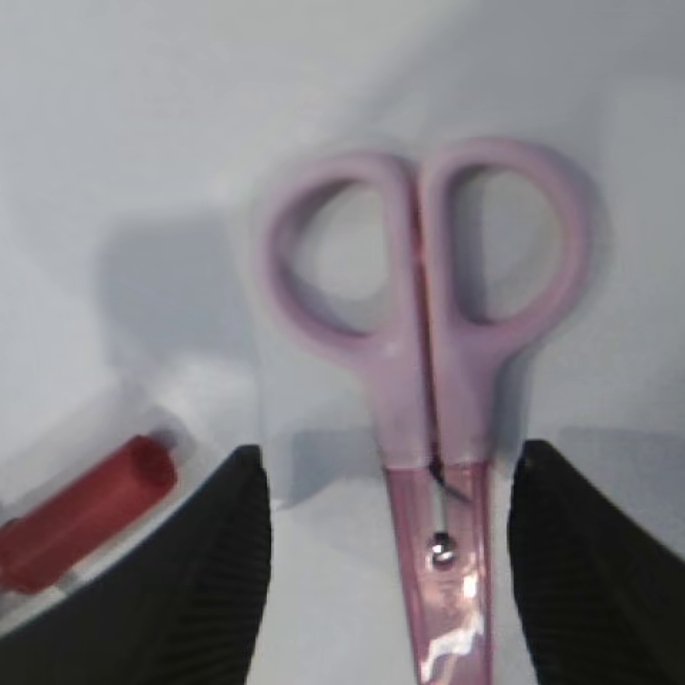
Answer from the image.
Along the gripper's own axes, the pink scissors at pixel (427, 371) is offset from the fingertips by 0.7 centimetres to the right, 1.5 centimetres up and 0.5 centimetres forward.
